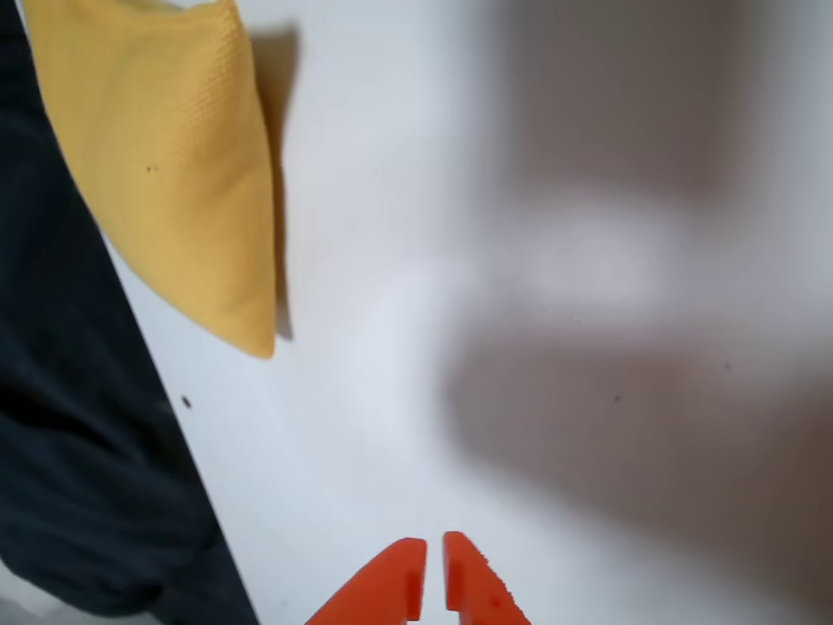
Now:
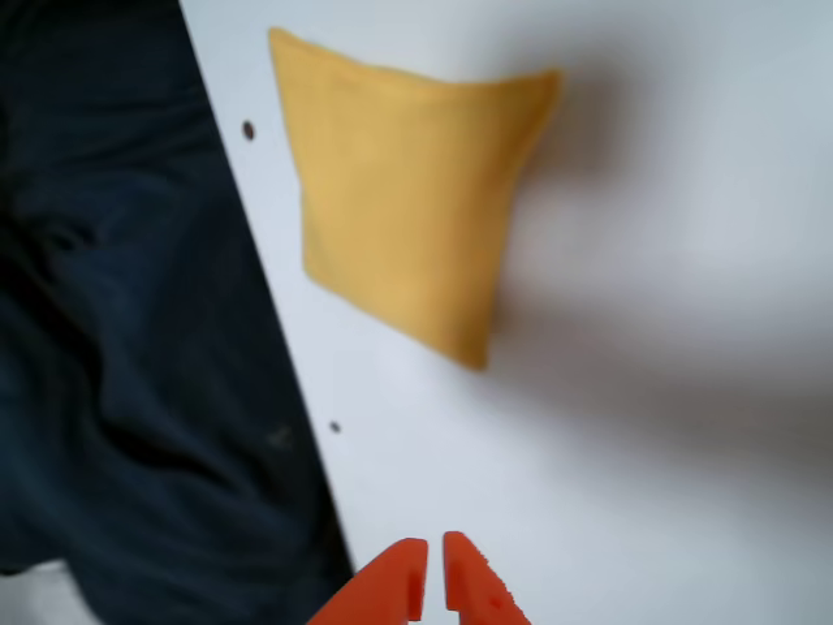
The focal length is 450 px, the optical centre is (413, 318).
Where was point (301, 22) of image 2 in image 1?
out of view
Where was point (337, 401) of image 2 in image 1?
[183, 376]
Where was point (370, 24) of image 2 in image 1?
out of view
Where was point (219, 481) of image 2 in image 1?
[105, 445]
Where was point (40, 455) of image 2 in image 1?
out of view
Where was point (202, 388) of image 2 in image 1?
[79, 348]
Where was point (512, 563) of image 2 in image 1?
hidden
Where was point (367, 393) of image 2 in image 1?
[205, 371]
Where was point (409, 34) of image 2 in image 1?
out of view
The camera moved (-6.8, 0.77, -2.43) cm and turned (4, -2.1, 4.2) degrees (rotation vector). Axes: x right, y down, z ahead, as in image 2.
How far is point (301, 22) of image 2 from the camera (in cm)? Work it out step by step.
In image 1: out of view, so can't triangulate
Estimated depth ≈ 16.8 cm
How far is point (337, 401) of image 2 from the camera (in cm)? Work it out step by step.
In image 1: (183, 376)
Lens distortion: small
Corrected for the turn = (183, 376) rotated by (-4, 2.1, -4.2) degrees = (207, 423)
Disparity in x = 207 − 337 = -130 px
Pixels from centre = 207 − 413 = -206 px
Depth = (focal length × move right − pixels from centre × move ahead) ÷ disparity = (450 × (-6.8) − (-206) × (-2.43)) ÷ (-130) = (-3060 − 500.58) ÷ (-130) = -3560.58 ÷ (-130) = 27.4 cm
